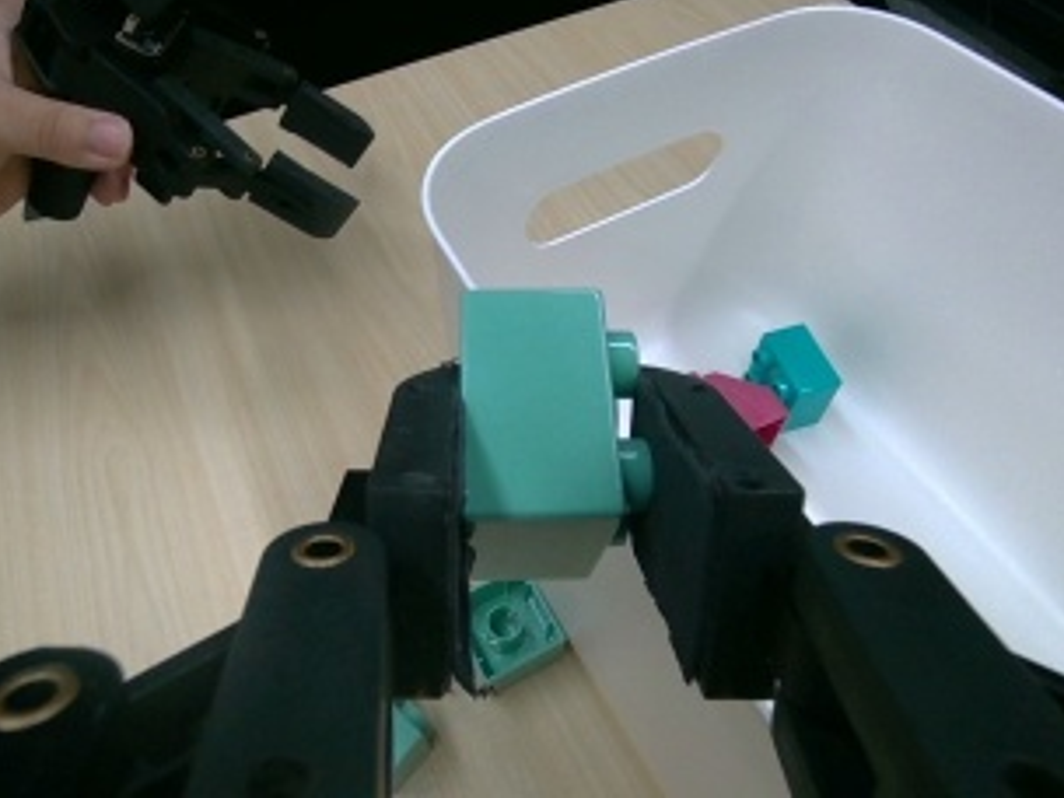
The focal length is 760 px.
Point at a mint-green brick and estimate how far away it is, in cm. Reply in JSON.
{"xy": [537, 421], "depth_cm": 9.6}
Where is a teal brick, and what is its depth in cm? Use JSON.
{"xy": [796, 376], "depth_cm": 29.7}
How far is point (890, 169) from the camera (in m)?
0.270
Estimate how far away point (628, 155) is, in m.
0.260
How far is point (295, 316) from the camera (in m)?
0.374
